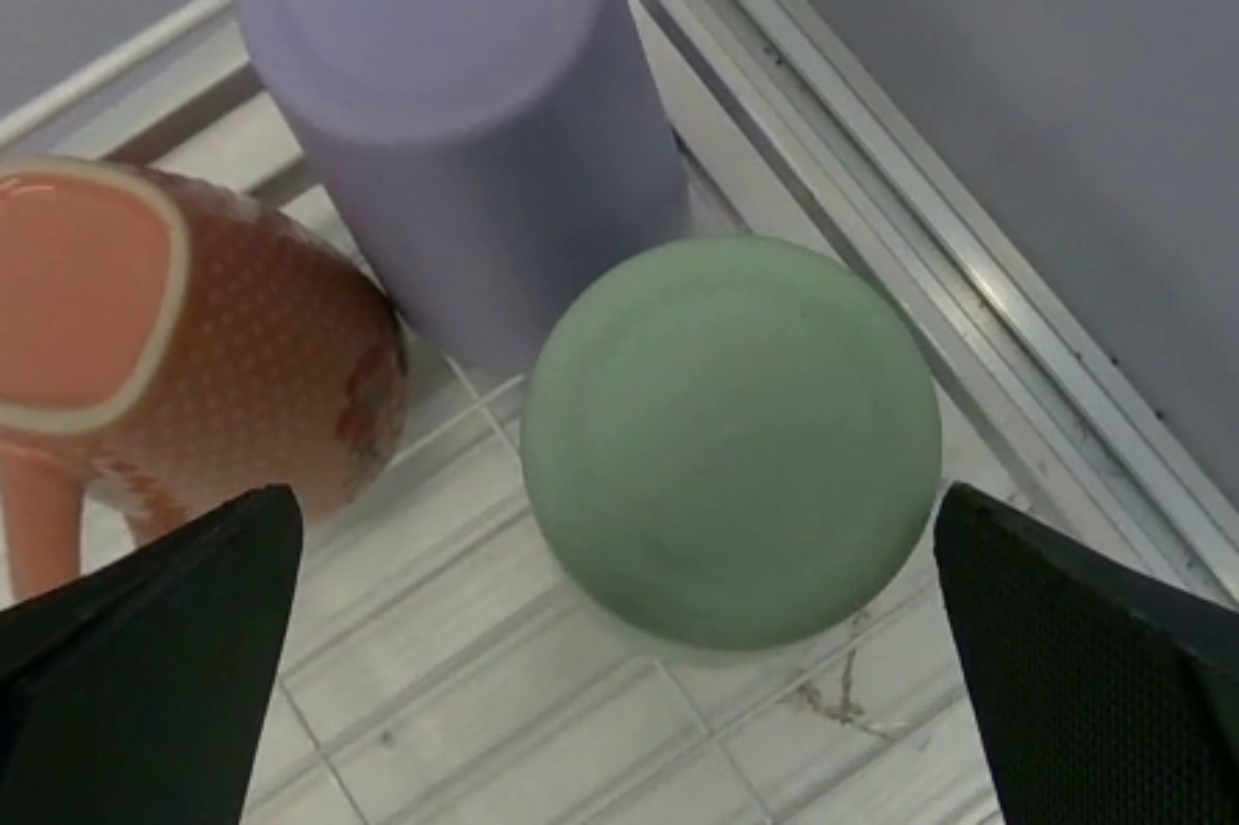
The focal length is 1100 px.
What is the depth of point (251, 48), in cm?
17.3
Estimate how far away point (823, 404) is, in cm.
15.7
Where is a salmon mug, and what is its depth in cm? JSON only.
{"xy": [162, 351], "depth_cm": 19.1}
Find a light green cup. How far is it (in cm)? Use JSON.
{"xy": [729, 415], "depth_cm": 15.8}
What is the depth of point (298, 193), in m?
0.349
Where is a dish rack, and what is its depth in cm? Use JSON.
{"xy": [506, 815], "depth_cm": 31.4}
